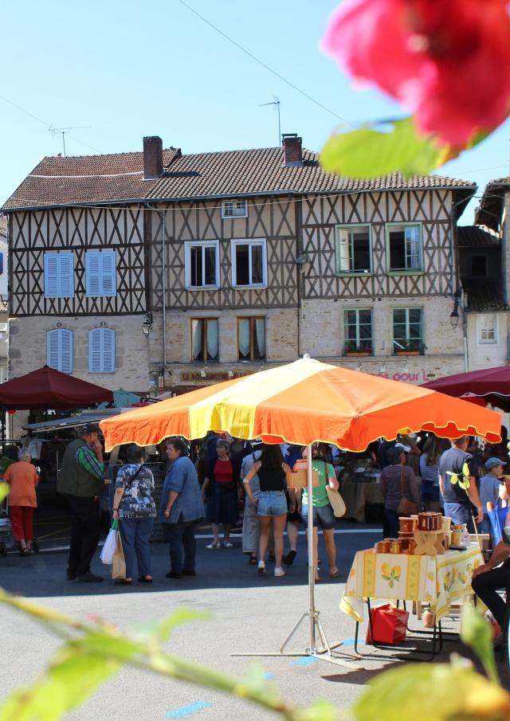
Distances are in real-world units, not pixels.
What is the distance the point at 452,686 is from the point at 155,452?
18554 mm

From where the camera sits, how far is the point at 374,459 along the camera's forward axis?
19312 millimetres

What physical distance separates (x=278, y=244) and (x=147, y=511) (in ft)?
71.4

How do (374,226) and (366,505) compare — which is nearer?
(366,505)

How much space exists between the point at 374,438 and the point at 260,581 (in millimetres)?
4808

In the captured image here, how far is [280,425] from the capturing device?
6824 millimetres

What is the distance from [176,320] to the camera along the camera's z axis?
106ft

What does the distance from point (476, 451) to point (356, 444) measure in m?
9.96

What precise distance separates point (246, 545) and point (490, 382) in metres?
5.47

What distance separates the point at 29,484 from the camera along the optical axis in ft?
43.3

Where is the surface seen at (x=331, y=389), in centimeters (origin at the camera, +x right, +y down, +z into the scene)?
(55, 21, 705)

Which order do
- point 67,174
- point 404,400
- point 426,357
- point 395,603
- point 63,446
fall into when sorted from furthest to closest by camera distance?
point 67,174 > point 426,357 > point 63,446 > point 395,603 > point 404,400

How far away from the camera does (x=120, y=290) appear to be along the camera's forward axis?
32750 mm

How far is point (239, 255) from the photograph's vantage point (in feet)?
106

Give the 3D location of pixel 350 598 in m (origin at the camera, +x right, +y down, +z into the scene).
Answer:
(0.74, 1.84, 7.51)

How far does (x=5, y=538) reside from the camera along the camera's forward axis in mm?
14562

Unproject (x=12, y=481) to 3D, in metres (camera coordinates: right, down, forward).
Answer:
(-3.27, 1.63, 13.08)

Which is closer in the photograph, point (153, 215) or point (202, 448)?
point (202, 448)

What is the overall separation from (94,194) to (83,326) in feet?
15.9

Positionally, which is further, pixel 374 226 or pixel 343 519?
pixel 374 226

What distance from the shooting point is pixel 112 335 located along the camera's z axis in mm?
32531

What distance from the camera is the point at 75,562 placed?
37.0 feet

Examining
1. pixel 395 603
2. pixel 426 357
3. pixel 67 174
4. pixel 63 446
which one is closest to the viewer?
pixel 395 603
